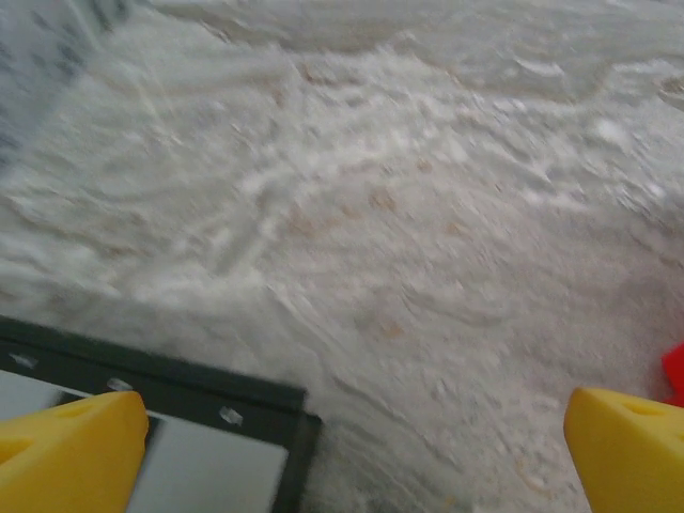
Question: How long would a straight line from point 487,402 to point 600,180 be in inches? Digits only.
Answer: 5.4

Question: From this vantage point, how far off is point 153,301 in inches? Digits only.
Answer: 7.9

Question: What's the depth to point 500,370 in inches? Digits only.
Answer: 6.7

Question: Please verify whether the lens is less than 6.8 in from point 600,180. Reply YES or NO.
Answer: NO

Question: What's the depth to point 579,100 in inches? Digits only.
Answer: 10.1

